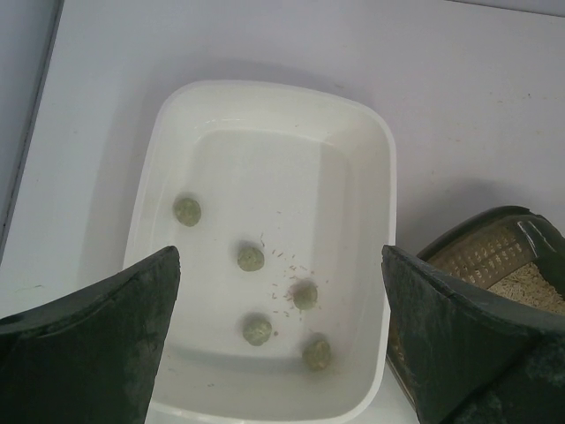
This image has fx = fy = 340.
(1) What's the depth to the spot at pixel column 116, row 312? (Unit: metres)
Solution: 0.095
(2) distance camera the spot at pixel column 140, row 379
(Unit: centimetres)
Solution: 11.0
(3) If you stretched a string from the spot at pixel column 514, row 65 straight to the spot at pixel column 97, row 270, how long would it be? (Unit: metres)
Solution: 0.656
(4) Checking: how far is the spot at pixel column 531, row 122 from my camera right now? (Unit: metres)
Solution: 0.502
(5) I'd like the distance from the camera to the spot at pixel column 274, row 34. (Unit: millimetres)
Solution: 493
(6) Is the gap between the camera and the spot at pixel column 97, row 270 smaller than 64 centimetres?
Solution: yep
